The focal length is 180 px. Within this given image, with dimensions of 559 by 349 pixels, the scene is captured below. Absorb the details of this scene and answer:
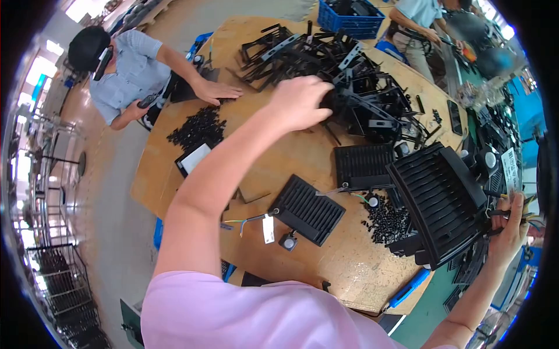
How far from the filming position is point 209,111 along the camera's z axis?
21.27 inches

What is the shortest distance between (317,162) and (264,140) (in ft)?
0.924

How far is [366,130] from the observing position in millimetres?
501

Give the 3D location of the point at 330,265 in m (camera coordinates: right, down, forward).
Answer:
(0.158, 0.266, 0.481)

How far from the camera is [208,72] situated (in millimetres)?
531

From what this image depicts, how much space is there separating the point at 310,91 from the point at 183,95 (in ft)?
1.612

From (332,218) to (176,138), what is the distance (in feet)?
1.852

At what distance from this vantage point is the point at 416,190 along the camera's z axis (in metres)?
0.196

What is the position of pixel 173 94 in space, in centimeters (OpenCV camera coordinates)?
(-39.3, -31.3, 53.9)

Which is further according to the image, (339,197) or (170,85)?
(170,85)

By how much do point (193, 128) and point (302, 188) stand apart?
0.395 metres

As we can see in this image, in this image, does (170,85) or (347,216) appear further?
(170,85)

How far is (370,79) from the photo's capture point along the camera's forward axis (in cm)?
43.8

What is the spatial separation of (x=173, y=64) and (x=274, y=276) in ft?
2.551

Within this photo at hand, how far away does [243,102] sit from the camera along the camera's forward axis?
0.535 m

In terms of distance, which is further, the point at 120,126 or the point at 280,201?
the point at 120,126

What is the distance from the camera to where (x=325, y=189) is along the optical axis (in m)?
0.498

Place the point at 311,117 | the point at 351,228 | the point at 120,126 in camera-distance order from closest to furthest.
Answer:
the point at 311,117, the point at 351,228, the point at 120,126

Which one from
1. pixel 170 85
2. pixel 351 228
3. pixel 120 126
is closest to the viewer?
pixel 351 228

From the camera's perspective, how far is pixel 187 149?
545mm

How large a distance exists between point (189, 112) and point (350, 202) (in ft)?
2.001

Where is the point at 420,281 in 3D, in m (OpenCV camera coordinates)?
(0.503, 0.367, 0.400)

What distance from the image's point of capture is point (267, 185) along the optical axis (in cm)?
51.0
